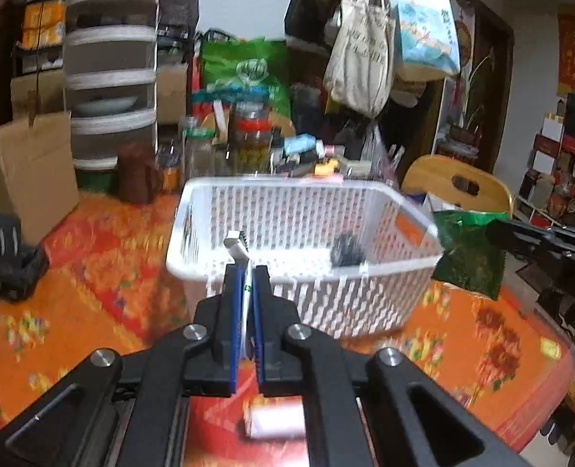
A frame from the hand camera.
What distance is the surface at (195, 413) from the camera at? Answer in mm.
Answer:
About 234 millimeters
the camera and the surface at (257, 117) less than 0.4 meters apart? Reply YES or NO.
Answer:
NO
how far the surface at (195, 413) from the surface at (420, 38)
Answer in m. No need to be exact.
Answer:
About 1.09 meters
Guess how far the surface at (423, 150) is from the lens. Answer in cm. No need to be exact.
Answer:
About 219 centimeters
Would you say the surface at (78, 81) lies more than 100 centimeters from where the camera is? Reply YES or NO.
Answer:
NO
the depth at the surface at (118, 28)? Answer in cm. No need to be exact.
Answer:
About 42 centimeters
